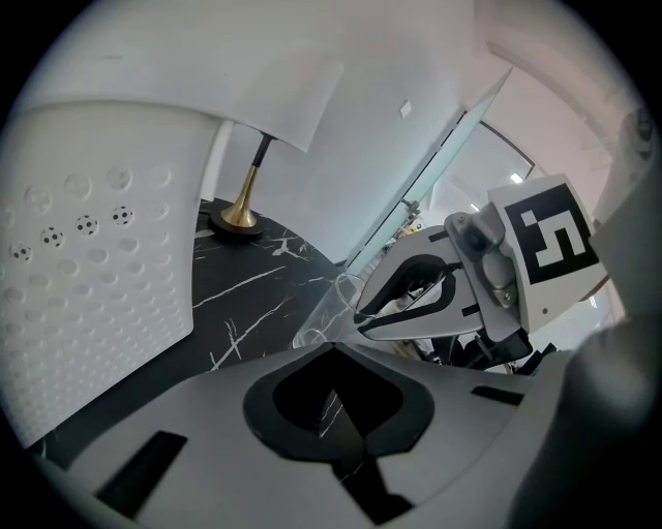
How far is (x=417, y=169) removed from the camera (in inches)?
47.96

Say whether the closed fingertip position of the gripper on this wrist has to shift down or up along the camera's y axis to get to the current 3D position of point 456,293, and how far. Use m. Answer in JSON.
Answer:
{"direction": "up", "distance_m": 0.031}

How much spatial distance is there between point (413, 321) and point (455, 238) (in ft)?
0.248

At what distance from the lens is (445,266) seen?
0.108 metres

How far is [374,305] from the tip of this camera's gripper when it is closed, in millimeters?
42

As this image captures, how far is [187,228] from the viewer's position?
76 mm

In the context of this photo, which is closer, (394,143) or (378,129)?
(378,129)

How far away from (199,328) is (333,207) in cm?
85.0

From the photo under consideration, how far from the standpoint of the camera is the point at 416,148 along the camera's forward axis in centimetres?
94.2

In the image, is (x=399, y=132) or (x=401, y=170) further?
(x=401, y=170)

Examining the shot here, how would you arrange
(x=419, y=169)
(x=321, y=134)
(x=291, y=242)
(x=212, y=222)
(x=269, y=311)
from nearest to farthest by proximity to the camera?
(x=269, y=311) < (x=212, y=222) < (x=291, y=242) < (x=321, y=134) < (x=419, y=169)

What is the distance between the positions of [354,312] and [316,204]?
72.3 centimetres

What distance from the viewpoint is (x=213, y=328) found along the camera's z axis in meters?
0.167

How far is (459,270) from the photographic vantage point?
102mm

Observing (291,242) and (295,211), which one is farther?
(295,211)

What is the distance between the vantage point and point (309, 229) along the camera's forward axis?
34.78 inches

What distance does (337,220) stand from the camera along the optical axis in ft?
3.304

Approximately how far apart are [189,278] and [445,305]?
0.200 m

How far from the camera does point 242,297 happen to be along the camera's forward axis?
224mm

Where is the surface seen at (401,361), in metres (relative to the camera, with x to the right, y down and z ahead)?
(0.040, 0.054, 0.075)

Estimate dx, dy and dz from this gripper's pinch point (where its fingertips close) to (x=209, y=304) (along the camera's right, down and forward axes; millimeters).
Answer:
(-180, 2, 74)

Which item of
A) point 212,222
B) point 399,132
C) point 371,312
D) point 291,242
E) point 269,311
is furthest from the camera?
point 399,132

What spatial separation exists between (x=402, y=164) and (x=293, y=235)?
3.600 feet

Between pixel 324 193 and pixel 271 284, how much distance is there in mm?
615

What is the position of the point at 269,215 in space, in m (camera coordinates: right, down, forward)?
(-0.260, -0.209, 0.615)

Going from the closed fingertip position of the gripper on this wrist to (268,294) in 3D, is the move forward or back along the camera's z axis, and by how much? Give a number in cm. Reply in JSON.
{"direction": "forward", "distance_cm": 14.5}

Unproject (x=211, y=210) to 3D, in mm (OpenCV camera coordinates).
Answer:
(-262, -120, 282)
